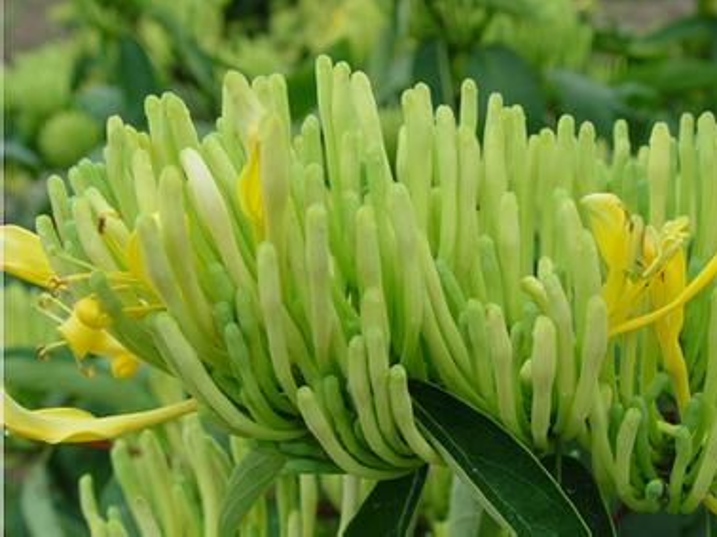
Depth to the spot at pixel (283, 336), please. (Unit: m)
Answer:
Depth: 0.302 m.
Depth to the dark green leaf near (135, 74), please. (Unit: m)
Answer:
Depth: 0.627 m.
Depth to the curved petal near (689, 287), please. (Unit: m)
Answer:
Depth: 0.311 m.
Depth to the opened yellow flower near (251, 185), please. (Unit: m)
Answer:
Depth: 0.303 m.
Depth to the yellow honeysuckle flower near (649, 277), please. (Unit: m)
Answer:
Depth: 0.309 m.
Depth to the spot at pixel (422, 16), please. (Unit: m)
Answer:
Depth: 0.584 m.
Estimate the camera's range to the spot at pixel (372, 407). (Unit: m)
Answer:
0.308 m.
